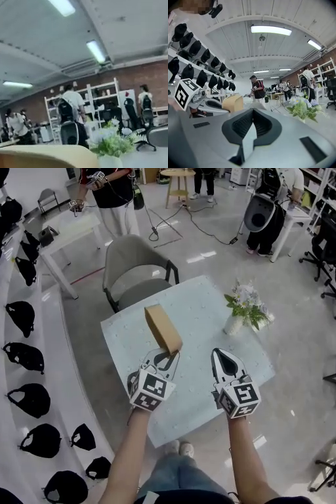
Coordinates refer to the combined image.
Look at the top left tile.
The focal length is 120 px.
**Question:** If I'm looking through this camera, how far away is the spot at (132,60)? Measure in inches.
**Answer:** About 172.4 in.

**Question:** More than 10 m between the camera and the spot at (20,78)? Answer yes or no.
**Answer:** No.

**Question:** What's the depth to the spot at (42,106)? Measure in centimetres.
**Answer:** About 510.0 cm.

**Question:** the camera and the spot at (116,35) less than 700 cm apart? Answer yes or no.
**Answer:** Yes.

